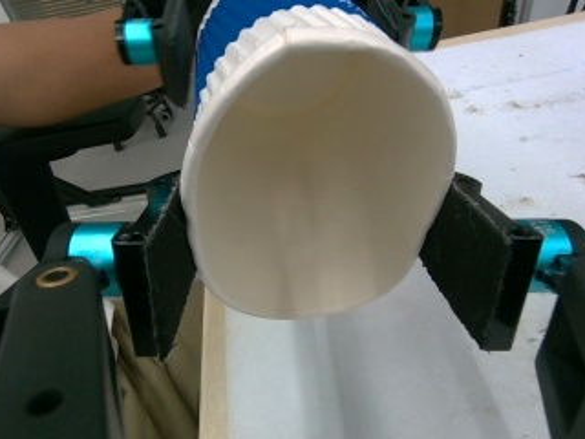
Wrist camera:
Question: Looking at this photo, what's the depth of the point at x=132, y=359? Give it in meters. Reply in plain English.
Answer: The camera sees the point at x=132, y=359 at a depth of 0.310 meters.

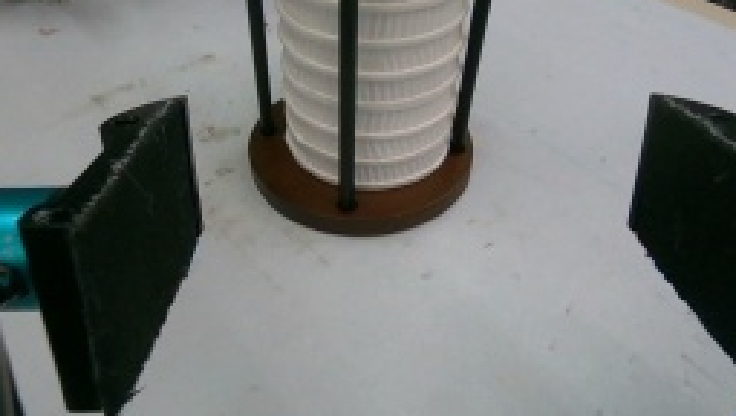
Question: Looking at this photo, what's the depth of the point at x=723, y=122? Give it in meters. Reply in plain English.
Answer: The camera sees the point at x=723, y=122 at a depth of 0.091 meters.

